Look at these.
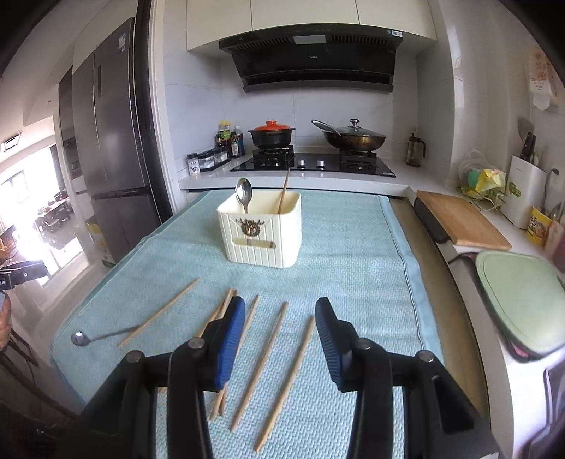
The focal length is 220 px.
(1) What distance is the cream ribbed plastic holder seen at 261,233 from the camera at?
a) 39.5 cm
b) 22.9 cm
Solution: a) 39.5 cm
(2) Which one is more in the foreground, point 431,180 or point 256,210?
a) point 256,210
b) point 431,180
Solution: a) point 256,210
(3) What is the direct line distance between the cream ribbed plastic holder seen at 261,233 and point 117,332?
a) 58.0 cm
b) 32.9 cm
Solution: b) 32.9 cm
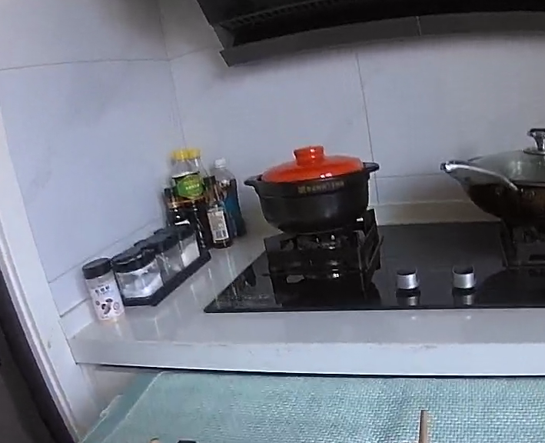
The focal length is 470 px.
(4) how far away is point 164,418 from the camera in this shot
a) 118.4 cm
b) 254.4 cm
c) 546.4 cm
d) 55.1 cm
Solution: d) 55.1 cm
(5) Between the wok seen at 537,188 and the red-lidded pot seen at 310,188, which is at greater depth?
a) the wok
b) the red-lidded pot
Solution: b) the red-lidded pot
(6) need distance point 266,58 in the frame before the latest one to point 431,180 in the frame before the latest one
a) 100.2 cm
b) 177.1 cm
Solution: a) 100.2 cm
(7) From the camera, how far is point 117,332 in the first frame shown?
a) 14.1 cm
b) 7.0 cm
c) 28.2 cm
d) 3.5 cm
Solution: c) 28.2 cm
